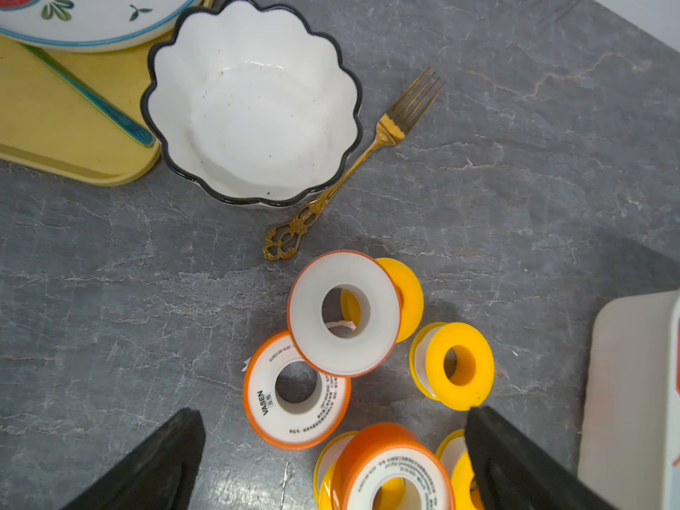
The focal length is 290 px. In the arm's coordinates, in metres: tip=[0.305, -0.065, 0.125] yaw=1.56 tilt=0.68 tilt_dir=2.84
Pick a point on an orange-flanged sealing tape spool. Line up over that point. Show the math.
Orange-flanged sealing tape spool: at (383, 455)
Spot straight below the gripper: (296, 360)
Offset right in the image ≈ 0.048 m
Offset up in the image ≈ -0.046 m
Image right, in the arm's axes = (cos(yaw), sin(yaw)) = (cos(1.56), sin(1.56)) = (0.011, 1.000)
Image up, in the arm's axes = (-sin(yaw), cos(yaw)) = (-1.000, 0.011)
Move = offset right · image right + offset up · image up = 0.048 · (0.011, 1.000) + (-0.046) · (-1.000, 0.011) = (0.047, 0.047) m
Goal = tip + move = (0.305, -0.065) + (0.047, 0.047) = (0.352, -0.018) m
Distance to move = √(0.047² + 0.047²) = 0.066 m
Already lined up (within 0.02 m)? 0.066 ≥ 0.02, so no
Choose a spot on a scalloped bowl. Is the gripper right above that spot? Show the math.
Scalloped bowl: at (252, 98)
Spot straight below the gripper: (296, 360)
Offset right in the image ≈ -0.040 m
Offset up in the image ≈ 0.188 m
Image right, in the arm's axes = (cos(yaw), sin(yaw)) = (cos(1.56), sin(1.56)) = (0.011, 1.000)
Image up, in the arm's axes = (-sin(yaw), cos(yaw)) = (-1.000, 0.011)
Move = offset right · image right + offset up · image up = -0.040 · (0.011, 1.000) + 0.188 · (-1.000, 0.011) = (-0.188, -0.038) m
Goal = tip + move = (0.305, -0.065) + (-0.188, -0.038) = (0.117, -0.103) m
Distance to move = √((-0.188)² + (-0.038)²) = 0.192 m
Lined up (within 0.02 m)? 0.192 ≥ 0.02, so no
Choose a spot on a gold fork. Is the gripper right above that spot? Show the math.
Gold fork: at (394, 126)
Spot straight below the gripper: (296, 360)
Offset right in the image ≈ 0.082 m
Offset up in the image ≈ 0.186 m
Image right, in the arm's axes = (cos(yaw), sin(yaw)) = (cos(1.56), sin(1.56)) = (0.011, 1.000)
Image up, in the arm's axes = (-sin(yaw), cos(yaw)) = (-1.000, 0.011)
Move = offset right · image right + offset up · image up = 0.082 · (0.011, 1.000) + 0.186 · (-1.000, 0.011) = (-0.185, 0.084) m
Goal = tip + move = (0.305, -0.065) + (-0.185, 0.084) = (0.120, 0.019) m
Distance to move = √((-0.185)² + 0.084²) = 0.203 m
Lined up (within 0.02 m)? 0.203 ≥ 0.02, so no
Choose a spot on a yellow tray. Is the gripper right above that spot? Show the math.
Yellow tray: at (6, 110)
Spot straight below the gripper: (296, 360)
Offset right in the image ≈ -0.202 m
Offset up in the image ≈ 0.160 m
Image right, in the arm's axes = (cos(yaw), sin(yaw)) = (cos(1.56), sin(1.56)) = (0.011, 1.000)
Image up, in the arm's axes = (-sin(yaw), cos(yaw)) = (-1.000, 0.011)
Move = offset right · image right + offset up · image up = -0.202 · (0.011, 1.000) + 0.160 · (-1.000, 0.011) = (-0.162, -0.200) m
Goal = tip + move = (0.305, -0.065) + (-0.162, -0.200) = (0.143, -0.265) m
Distance to move = √((-0.162)² + (-0.200)²) = 0.257 m
Lined up (within 0.02 m)? 0.257 ≥ 0.02, so no
